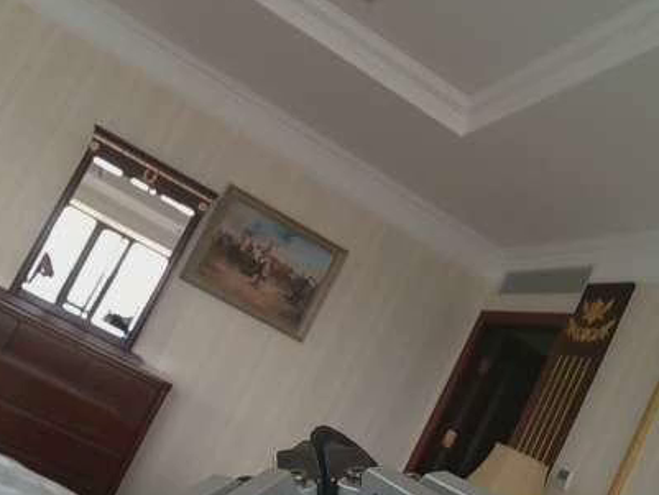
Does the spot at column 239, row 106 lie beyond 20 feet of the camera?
No.
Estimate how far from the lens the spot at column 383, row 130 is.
Approximately 11.2 feet.
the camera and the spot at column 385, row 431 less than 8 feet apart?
No.
